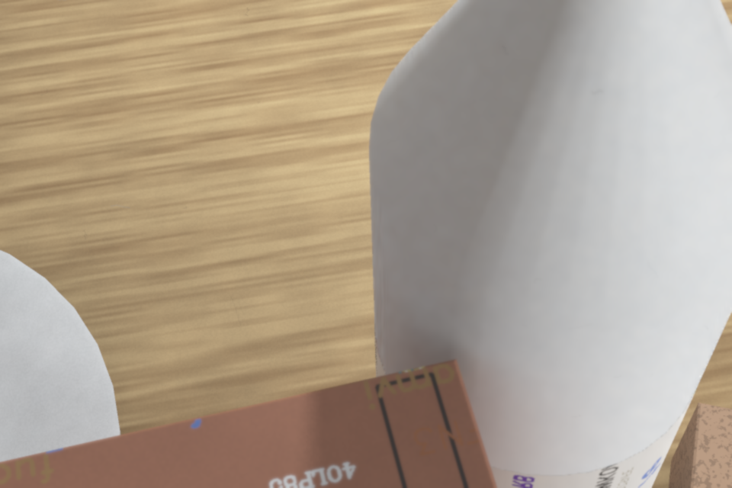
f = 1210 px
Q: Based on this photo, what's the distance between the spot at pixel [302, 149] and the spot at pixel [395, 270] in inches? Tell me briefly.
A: Somewhere around 11.7 in.
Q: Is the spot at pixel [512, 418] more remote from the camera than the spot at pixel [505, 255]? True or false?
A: true
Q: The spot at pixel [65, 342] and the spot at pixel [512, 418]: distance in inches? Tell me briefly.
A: Straight line: 10.1 in.
